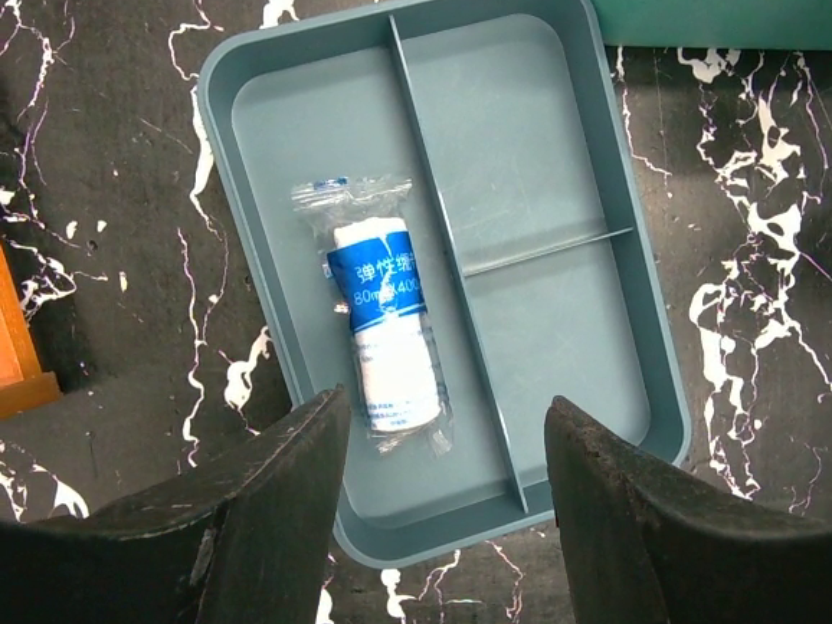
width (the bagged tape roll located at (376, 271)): 2.7 cm
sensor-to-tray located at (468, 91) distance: 24.2 cm
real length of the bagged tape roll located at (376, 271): 8.3 cm
